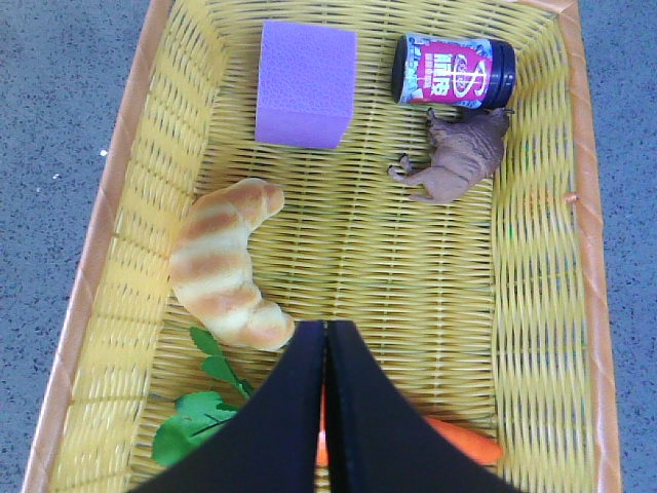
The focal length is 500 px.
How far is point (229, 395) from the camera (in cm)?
30.0
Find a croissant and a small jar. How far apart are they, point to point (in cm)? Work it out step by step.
Croissant: pixel (227, 264), depth: about 30.0 cm
Small jar: pixel (453, 70), depth: about 34.9 cm
Gap across the image: about 19.6 cm
Depth gap = 34.9 - 30.0 = 4.9 cm
Distance = sqrt(gap across the image^2 + depth gap^2) = sqrt(19.6^2 + 4.9^2) = 20.2 cm
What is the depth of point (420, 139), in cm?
37.6
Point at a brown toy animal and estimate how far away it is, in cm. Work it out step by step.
Position in the image: (458, 165)
Edges: (421, 200), (483, 111)
Size in pixels = sqrt((483 - 421)^2 + (200 - 111)^2) = 108 px
Physical size: about 7.8 cm
Depth = focal length * physical size / size in pixels = 500 * 7.8 / 108 = 36.1 cm
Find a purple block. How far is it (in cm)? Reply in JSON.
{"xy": [304, 85], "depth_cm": 31.5}
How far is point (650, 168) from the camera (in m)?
0.396
